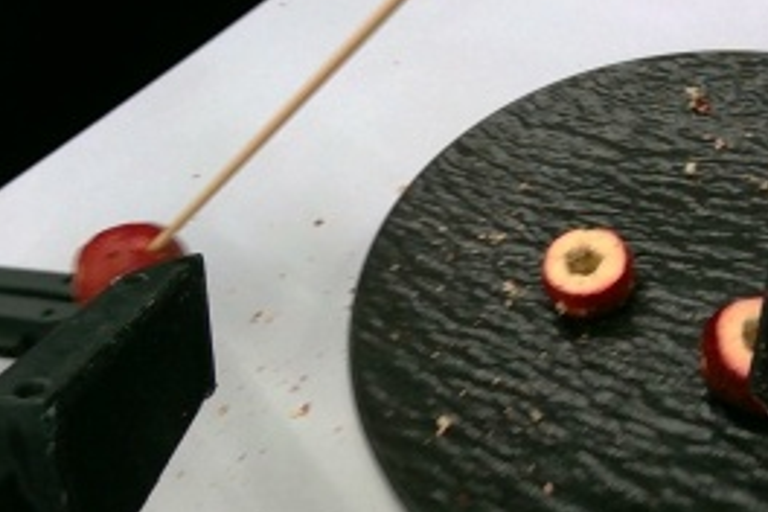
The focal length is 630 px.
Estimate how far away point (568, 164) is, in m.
0.249
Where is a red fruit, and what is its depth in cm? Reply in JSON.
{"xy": [731, 330], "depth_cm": 16.7}
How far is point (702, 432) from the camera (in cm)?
17.1
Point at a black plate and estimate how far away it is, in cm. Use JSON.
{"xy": [594, 472], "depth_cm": 17.2}
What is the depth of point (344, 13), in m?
0.437
